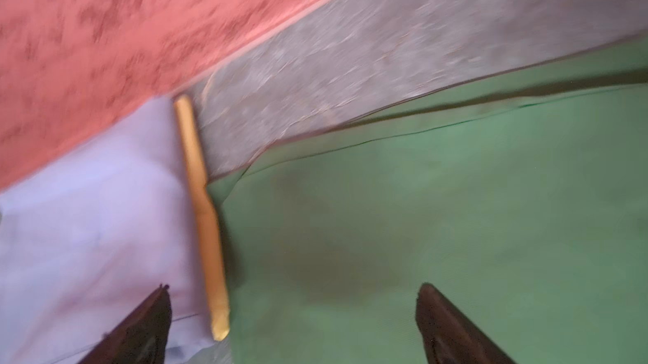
Question: Camera's view: is leftward or rightward the way to push the folded lavender skirt at x=85, y=239 so it ends up touching the mustard yellow skirt at x=201, y=197?
A: rightward
B: leftward
Answer: A

Question: After rotating the picture a whole turn, is the folded lavender skirt at x=85, y=239 on the right or left of the mustard yellow skirt at x=201, y=197?
A: right
B: left
Answer: B

